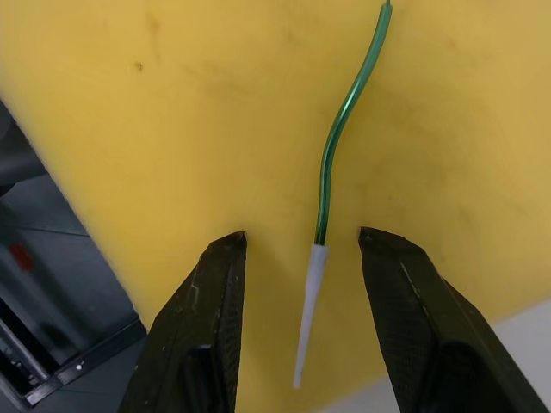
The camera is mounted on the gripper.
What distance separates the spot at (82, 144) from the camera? It's roughly 9.2 cm from the lens.
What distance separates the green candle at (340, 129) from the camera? It's roughly 9.1 cm from the lens.
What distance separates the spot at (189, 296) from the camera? It's roughly 6.8 cm from the lens.
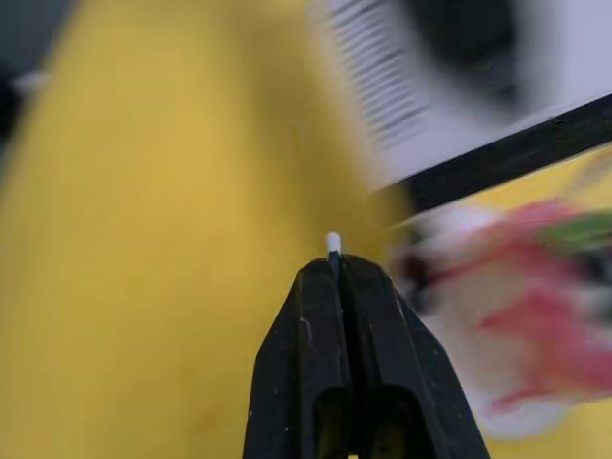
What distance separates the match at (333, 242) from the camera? It's roughly 10.3 cm from the lens.
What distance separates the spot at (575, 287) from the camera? It's roughly 13.0 cm from the lens.
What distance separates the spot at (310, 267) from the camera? It's roughly 8.4 cm from the lens.
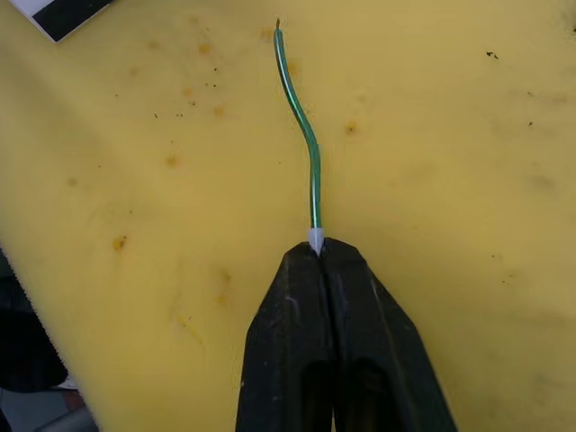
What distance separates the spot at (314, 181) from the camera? It's roughly 10.3 cm from the lens.
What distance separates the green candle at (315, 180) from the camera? It's roughly 10.3 cm from the lens.
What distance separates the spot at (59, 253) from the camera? It's roughly 10.3 cm from the lens.
